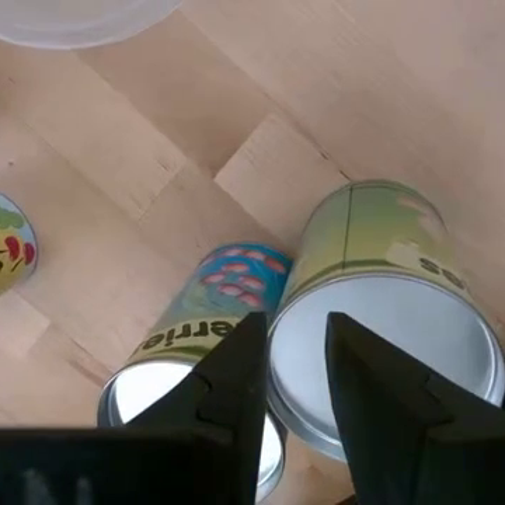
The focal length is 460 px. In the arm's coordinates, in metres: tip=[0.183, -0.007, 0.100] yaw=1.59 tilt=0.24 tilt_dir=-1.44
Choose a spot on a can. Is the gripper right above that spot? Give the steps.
Can: pixel (375, 271)
Spot straight below the gripper: (315, 296)
Gap right in the image ≈ 0.015 m
Gap up in the image ≈ 0.009 m
Image right, in the arm's axes = (cos(yaw), sin(yaw)) = (cos(1.59), sin(1.59)) = (-0.019, 1.000)
Image up, in the arm's axes = (-sin(yaw), cos(yaw)) = (-1.000, -0.019)
Move = gap right * image right + gap up * image up = 0.015 * (-0.019, 1.000) + 0.009 * (-1.000, -0.019) = (-0.009, 0.015) m
Goal = tip + move = (0.183, -0.007) + (-0.009, 0.015) = (0.174, 0.008) m
Distance to move = sqrt((-0.009)^2 + 0.015^2) = 0.017 m
Lined up (within 0.02 m)? 0.017 < 0.02, so yes
